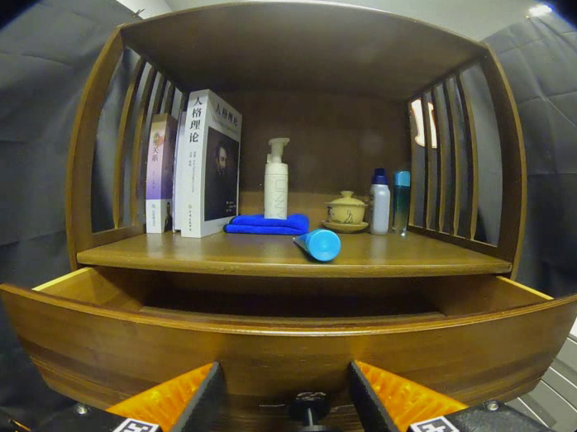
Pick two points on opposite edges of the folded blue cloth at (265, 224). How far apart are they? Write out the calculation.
Real size ≈ 13.7 cm
Edges: (226, 224), (308, 224)
Size in pixels = 308 − 226 = 82 px
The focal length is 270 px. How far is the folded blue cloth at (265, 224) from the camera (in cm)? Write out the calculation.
Depth = focal length × real size / size in pixels = 270 × 13.7 / 82 = 45.1 cm
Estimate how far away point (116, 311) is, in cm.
14.1
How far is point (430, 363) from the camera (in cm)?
13.9
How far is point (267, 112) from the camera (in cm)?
54.0
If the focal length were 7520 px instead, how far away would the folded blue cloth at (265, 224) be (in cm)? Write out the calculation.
Depth = focal length × real size / size in pixels = 7520 × 13.7 / 82 = 1256.4 cm
